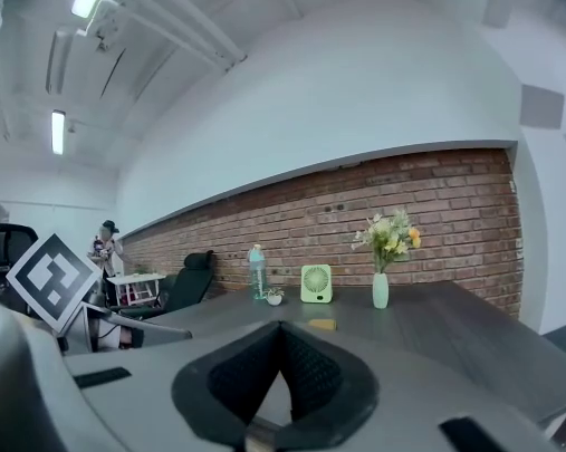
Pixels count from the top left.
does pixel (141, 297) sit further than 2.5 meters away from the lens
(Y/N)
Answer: N
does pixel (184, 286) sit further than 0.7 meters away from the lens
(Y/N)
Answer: Y
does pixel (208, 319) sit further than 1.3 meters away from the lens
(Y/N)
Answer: N
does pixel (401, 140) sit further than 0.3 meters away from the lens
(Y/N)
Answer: Y
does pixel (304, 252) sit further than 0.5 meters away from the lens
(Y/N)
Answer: Y
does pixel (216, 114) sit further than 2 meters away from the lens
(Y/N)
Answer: N
